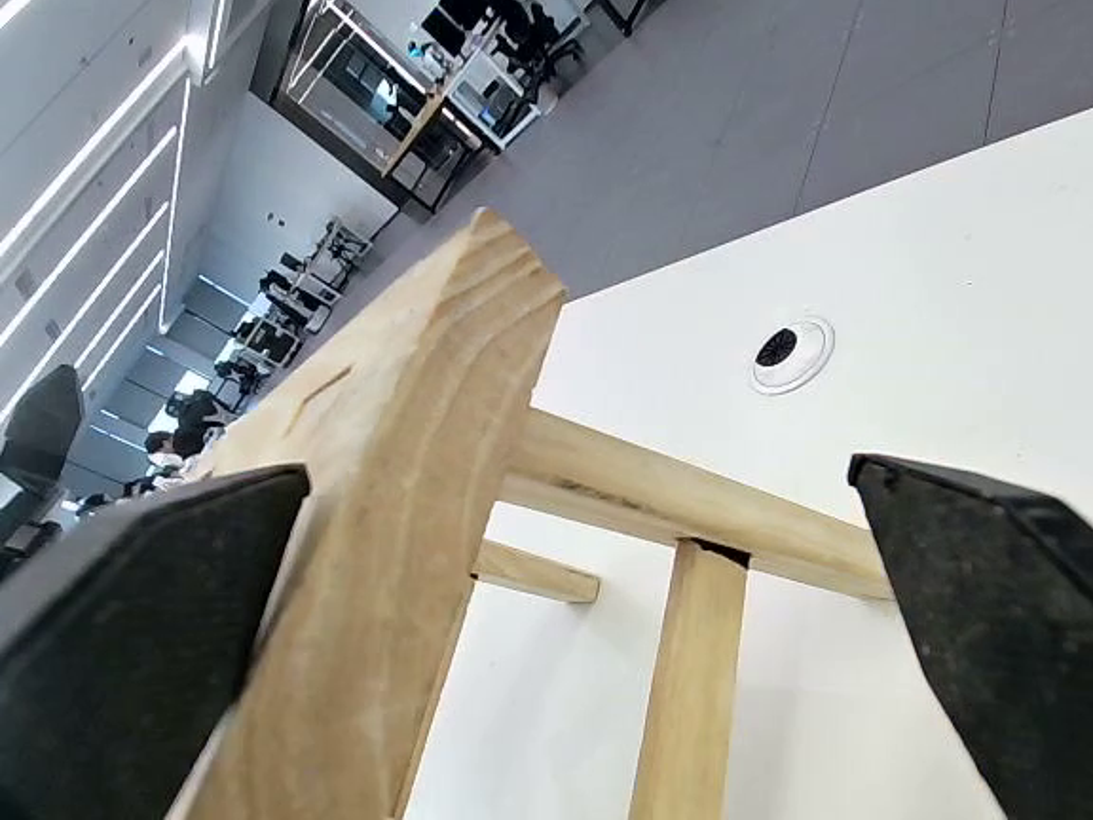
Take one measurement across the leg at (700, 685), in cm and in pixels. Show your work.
Actual size ≈ 2.3 cm
Endpoints: (653, 679), (732, 690)
Apparent size = sqrt((732 - 653)^2 + (690 - 679)^2) = 80 px
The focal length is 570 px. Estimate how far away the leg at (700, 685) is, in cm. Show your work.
Distance = focal length * actual size / apparent size = 570 * 2.3 / 80 = 16.4 cm
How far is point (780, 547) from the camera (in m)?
0.166
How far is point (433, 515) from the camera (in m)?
0.091
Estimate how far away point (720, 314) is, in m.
0.442
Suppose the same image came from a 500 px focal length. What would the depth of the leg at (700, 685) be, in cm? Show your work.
Distance = focal length * actual size / apparent size = 500 * 2.3 / 80 = 14.4 cm
